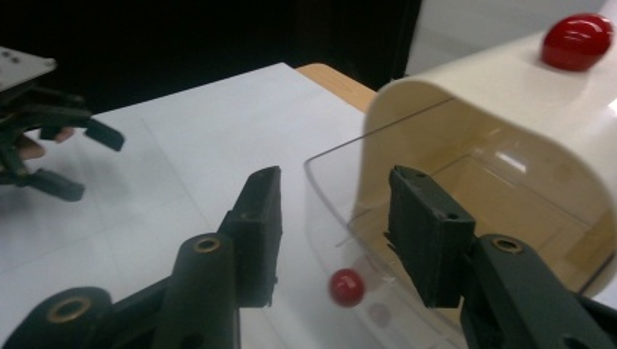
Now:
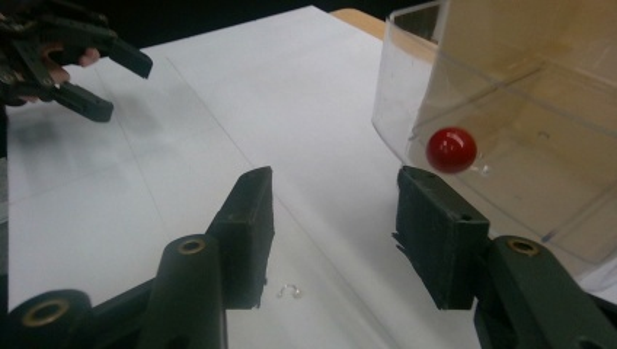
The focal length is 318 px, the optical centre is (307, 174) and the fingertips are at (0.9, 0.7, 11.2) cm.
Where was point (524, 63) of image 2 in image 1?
[448, 157]
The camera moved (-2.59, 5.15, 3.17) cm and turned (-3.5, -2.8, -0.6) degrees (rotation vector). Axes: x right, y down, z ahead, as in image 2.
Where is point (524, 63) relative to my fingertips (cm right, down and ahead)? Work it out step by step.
Match in image 1: (448, 157)
Lens distortion: small
Without the rotation = (448, 157) rotated by (3.5, 2.8, 0.6) degrees = (468, 138)
Shift in y = 138 - 63 = 75 px
Pixels from centre = 138 - 174 = -36 px
Depth = (focal length × move down - pixels from centre × move ahead) / shift = (318 × 5.15 - (-36) × 3.17) / 75 = (1637.7 - (-114.12)) / 75 = 1751.82 / 75 = 23.4 cm
Right of the camera ≈ 16.2 cm
Down from the camera ≈ -8.2 cm
Offset = (right, down, depth) - fingertips = (16.2, -8.2, 23.4) - (0.9, 0.7, 11.2) = (15.3, -8.9, 12.2) cm
Between the fingers? no
